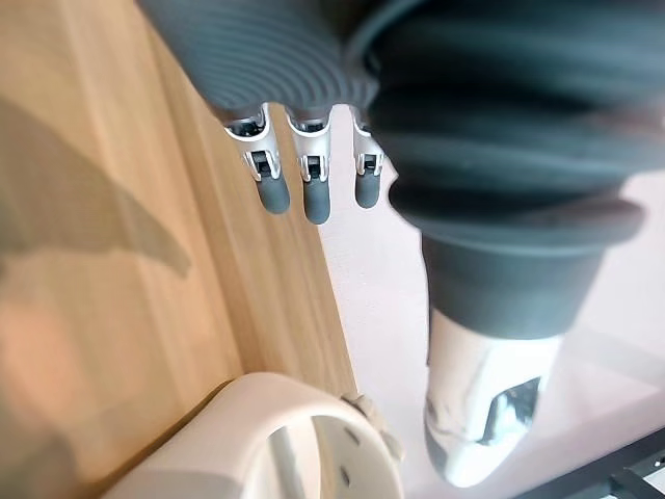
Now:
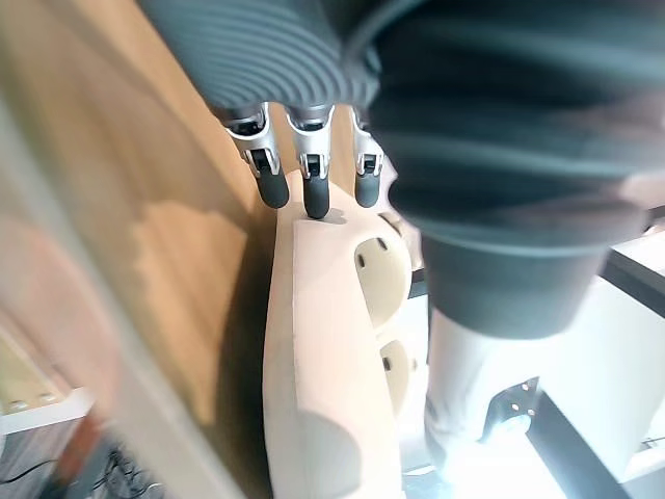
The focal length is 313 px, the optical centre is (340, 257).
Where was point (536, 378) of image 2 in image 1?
on the gripper
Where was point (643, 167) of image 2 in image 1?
on the gripper
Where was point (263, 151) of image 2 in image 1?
on the gripper
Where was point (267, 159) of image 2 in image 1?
on the gripper
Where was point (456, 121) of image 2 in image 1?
on the gripper
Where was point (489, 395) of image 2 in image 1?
on the gripper
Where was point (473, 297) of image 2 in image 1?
on the gripper
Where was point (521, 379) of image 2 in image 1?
on the gripper
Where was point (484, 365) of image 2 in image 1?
on the gripper
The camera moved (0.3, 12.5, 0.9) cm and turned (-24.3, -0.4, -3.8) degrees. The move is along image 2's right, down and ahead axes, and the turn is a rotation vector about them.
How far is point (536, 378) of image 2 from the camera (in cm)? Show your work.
Same point in image 1: it moves with the camera, so can't triangulate
Depth: about 7.2 cm
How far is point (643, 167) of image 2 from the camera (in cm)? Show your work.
Same point in image 1: it moves with the camera, so can't triangulate
Depth: about 4.6 cm
